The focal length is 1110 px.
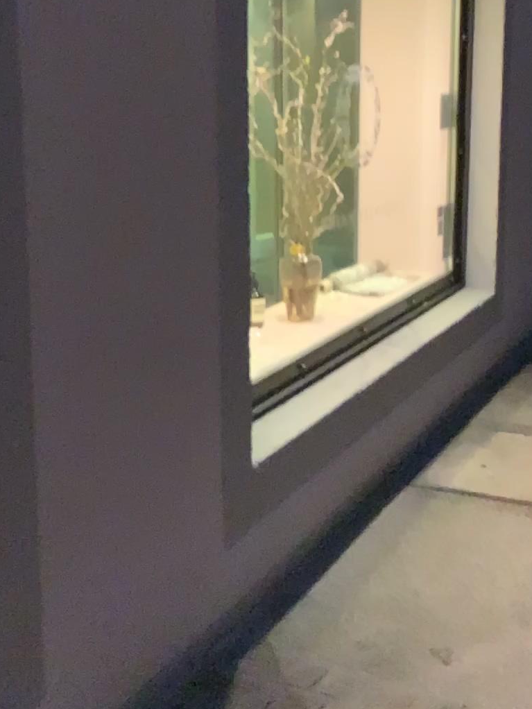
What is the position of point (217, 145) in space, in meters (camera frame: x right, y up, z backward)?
(-0.11, 0.46, -2.44)

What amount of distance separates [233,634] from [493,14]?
306 cm

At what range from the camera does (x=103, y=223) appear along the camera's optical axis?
2048 mm

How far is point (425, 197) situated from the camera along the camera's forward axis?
4711 millimetres

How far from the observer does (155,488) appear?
7.68 feet

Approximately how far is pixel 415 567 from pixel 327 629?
1.43ft

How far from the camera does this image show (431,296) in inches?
179

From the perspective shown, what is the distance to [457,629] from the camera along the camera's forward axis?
273cm

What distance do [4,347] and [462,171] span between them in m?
3.25

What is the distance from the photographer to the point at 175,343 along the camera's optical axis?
2.36 m

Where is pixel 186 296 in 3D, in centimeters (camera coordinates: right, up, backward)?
(-17, 13, -238)

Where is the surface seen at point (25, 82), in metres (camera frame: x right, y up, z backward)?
(-0.40, 0.45, -1.82)

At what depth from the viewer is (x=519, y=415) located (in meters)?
4.30

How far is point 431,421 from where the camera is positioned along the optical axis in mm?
4084

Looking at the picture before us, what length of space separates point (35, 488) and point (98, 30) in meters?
0.82

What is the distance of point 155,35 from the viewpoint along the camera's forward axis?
2.15m
